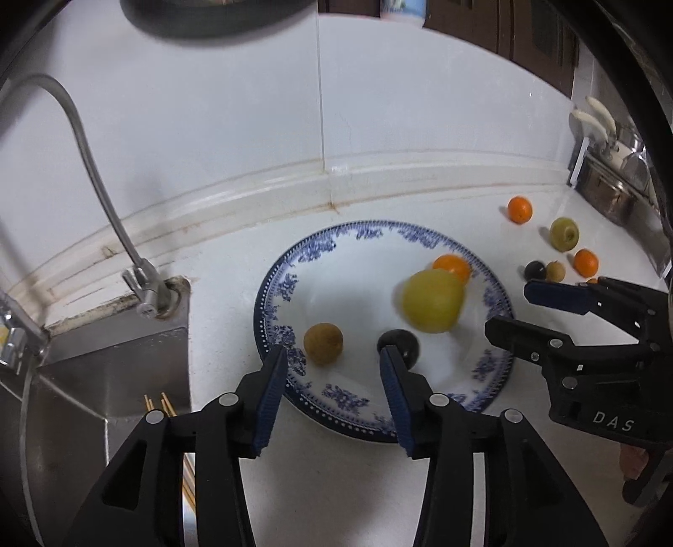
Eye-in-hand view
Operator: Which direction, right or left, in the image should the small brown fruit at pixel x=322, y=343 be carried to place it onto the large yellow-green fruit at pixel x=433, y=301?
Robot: Right.
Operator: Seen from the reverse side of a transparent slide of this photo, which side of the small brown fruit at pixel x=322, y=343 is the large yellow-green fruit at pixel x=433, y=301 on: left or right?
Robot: Left.
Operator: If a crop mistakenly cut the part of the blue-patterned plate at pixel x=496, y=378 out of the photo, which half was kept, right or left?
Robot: Left.
